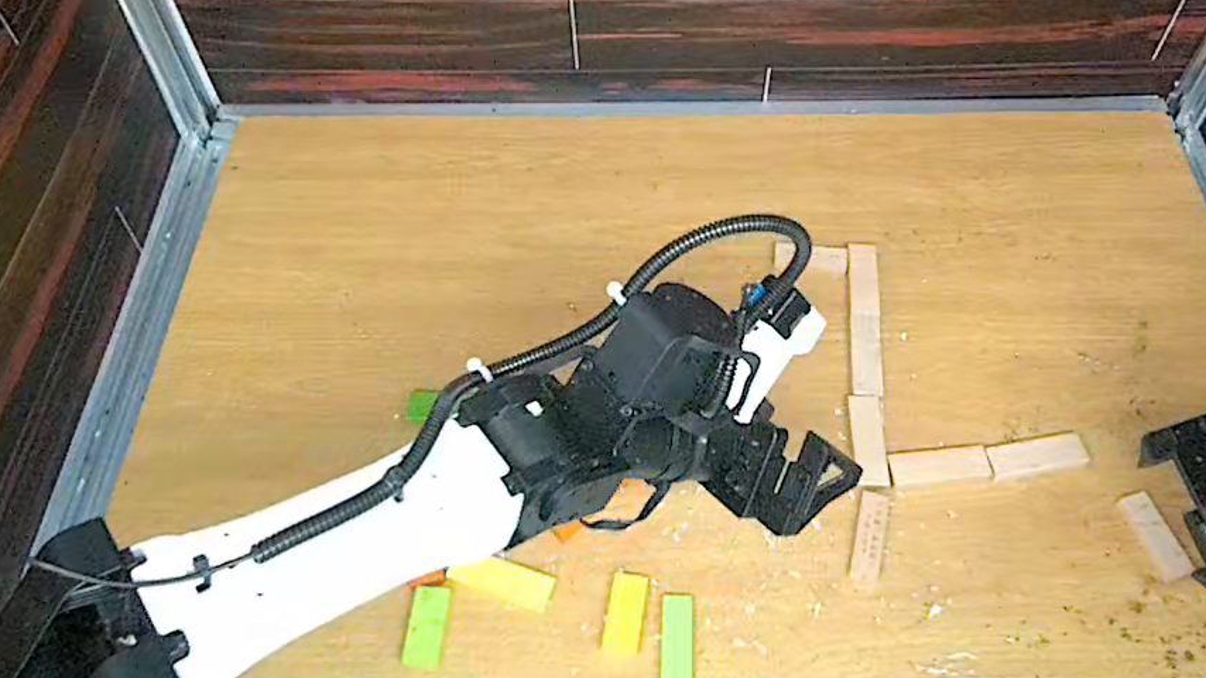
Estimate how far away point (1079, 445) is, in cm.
93.6
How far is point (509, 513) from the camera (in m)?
0.530
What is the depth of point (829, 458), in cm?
64.9
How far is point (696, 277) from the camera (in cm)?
107.7
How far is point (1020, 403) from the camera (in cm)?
97.6
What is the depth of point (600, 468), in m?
0.567
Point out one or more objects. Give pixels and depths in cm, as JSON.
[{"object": "natural wood block angled", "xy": [1040, 454], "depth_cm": 95.7}, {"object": "natural wood block long", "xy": [863, 260], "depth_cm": 106.6}, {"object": "natural wood block short", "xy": [915, 466], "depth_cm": 91.0}, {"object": "natural wood block", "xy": [870, 540], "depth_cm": 88.3}, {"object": "yellow block small", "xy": [623, 634], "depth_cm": 83.7}]
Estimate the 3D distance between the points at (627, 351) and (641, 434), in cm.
6.4
